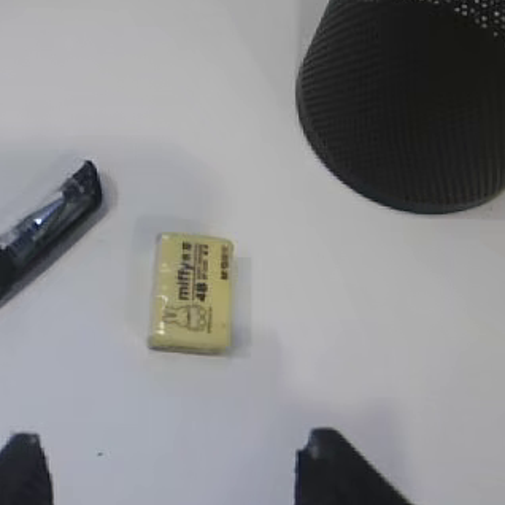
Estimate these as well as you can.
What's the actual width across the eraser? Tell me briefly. I'd estimate 22 millimeters.
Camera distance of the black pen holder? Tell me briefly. 188 millimeters.
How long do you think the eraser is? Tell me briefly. It measures roughly 34 millimeters.
